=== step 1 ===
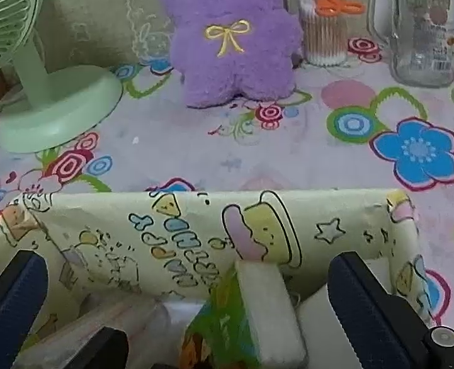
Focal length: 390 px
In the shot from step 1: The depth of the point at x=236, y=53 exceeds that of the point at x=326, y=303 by 21 centimeters.
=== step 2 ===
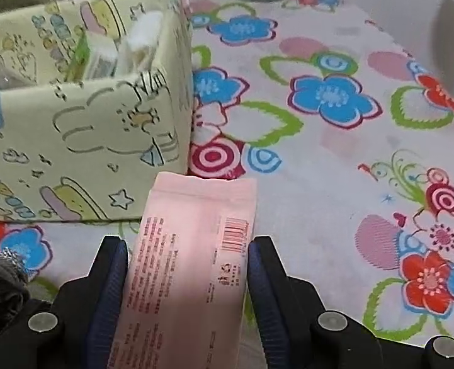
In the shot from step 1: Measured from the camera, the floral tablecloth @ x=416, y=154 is 30 centimeters away.
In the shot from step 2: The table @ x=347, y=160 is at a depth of 26 centimeters.
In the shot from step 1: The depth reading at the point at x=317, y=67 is 43 centimeters.
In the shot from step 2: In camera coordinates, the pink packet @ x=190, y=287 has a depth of 11 centimeters.
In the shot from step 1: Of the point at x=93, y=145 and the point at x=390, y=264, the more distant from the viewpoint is the point at x=93, y=145.
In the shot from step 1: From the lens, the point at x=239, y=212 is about 17 centimeters away.
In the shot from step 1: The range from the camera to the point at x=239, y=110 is 39 centimeters.
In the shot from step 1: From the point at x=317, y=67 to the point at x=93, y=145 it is 27 centimeters.
